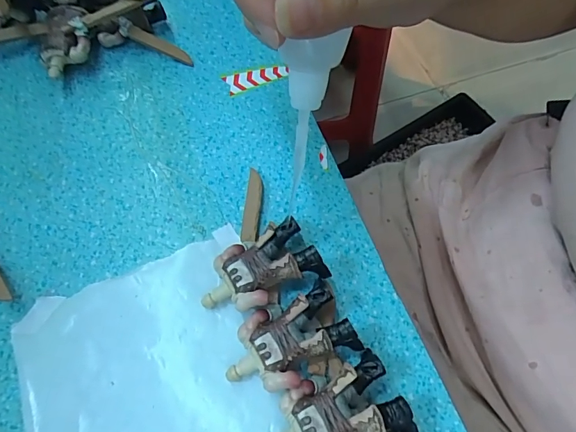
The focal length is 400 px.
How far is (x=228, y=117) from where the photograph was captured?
0.251 meters

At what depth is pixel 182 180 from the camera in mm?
232

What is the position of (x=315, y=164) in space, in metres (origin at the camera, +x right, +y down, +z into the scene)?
(0.017, -0.030, 0.241)

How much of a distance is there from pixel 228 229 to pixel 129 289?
58mm

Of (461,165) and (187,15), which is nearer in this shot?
(187,15)

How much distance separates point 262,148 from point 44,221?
0.127 m

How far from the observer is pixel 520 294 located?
0.923ft

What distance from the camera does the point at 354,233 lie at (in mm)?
224

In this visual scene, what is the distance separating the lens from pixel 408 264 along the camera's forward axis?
0.359 metres

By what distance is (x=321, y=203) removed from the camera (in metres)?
0.231

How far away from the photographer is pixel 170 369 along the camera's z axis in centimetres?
18.8

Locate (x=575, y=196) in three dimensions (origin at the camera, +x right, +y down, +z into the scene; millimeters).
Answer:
(183, -12, 257)

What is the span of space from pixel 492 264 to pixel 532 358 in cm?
6.9

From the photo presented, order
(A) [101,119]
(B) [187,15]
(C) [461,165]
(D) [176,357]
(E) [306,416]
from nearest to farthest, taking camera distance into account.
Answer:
(E) [306,416], (D) [176,357], (A) [101,119], (B) [187,15], (C) [461,165]

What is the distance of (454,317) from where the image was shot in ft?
1.086

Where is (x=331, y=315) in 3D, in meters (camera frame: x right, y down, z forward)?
(0.022, 0.049, 0.200)

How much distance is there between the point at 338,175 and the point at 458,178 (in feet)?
0.577

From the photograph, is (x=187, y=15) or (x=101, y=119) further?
(x=187, y=15)

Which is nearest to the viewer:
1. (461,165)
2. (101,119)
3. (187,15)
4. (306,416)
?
(306,416)

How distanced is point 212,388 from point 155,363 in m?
0.029

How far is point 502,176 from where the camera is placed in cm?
33.5

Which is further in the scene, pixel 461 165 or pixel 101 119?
pixel 461 165
